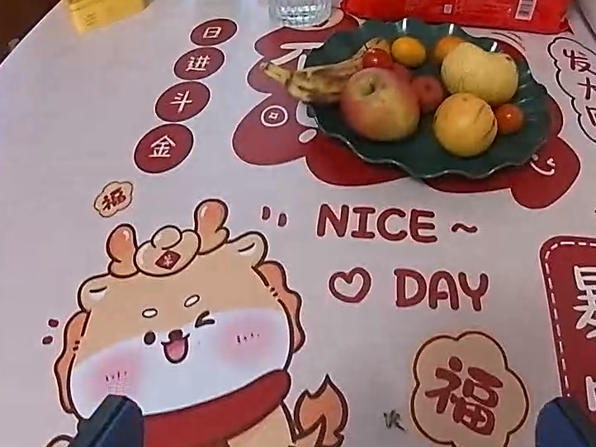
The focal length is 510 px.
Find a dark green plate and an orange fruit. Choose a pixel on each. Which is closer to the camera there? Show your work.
Dark green plate: at (536, 117), depth ≈ 43.8 cm
Orange fruit: at (465, 125), depth ≈ 38.7 cm
Comparison: 38.7 < 43.8
Answer: orange fruit
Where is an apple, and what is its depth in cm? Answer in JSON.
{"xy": [380, 105], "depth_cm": 38.7}
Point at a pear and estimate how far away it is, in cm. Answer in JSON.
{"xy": [480, 73], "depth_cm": 41.8}
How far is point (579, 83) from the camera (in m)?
0.510
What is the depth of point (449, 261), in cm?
37.1
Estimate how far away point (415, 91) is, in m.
0.406
